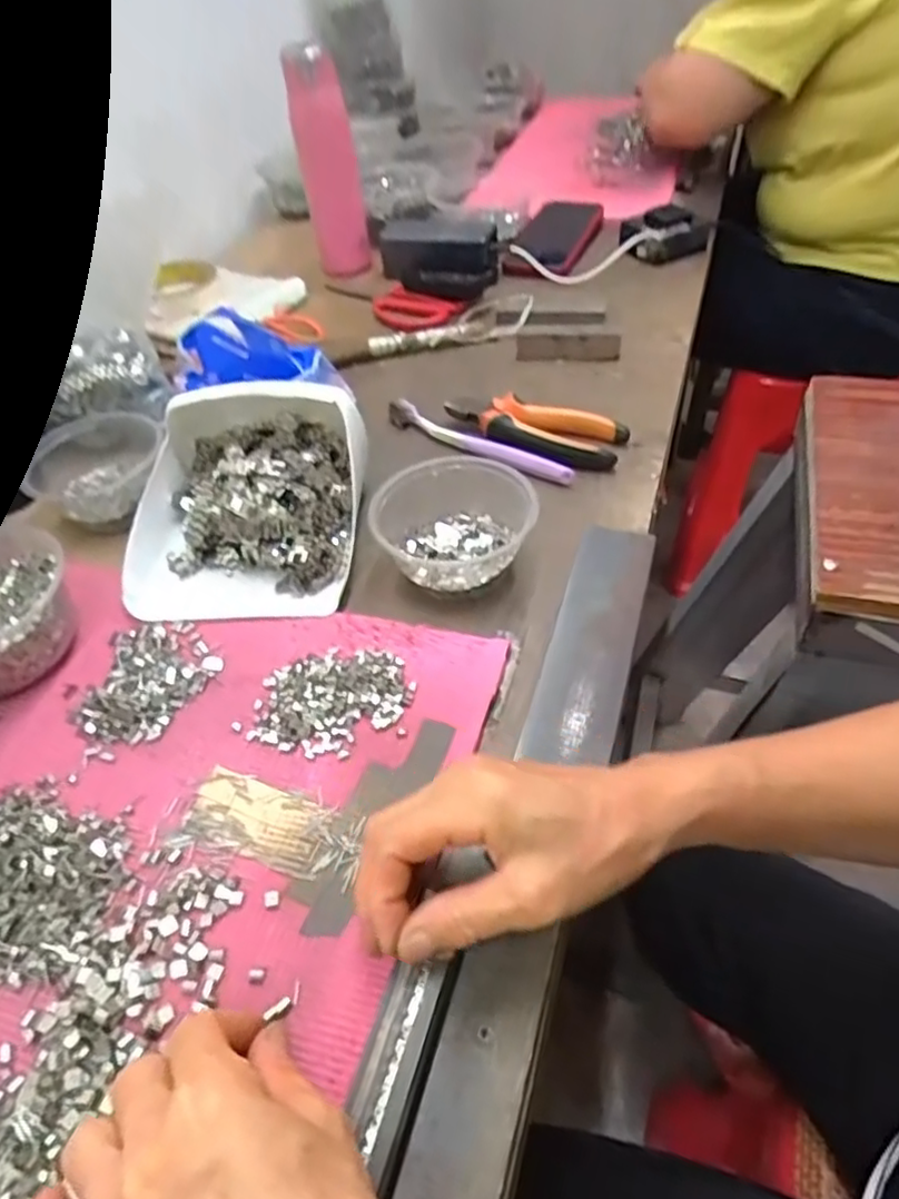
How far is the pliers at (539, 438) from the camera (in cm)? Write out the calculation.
Edges: (443, 404), (614, 468)
Real size across the view ≈ 14.8 cm
Apparent size = √((614 - 443)² + (468 - 404)²) = 183 px
Focal length ≈ 710 px
Distance = focal length × real size / apparent size = 710 × 14.8 / 183 = 57.4 cm
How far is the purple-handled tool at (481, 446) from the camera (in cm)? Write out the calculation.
Edges: (388, 409), (572, 483)
Real size across the view ≈ 16.1 cm
Apparent size = √((572 - 388)² + (483 - 409)²) = 198 px
Distance = focal length × real size / apparent size = 710 × 16.1 / 198 = 57.7 cm
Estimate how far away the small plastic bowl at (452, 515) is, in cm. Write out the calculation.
Edges: (367, 519), (537, 519)
Real size across the view ≈ 11.4 cm
Apparent size = 537 - 367 = 170 px
Distance = focal length × real size / apparent size = 710 × 11.4 / 170 = 47.6 cm
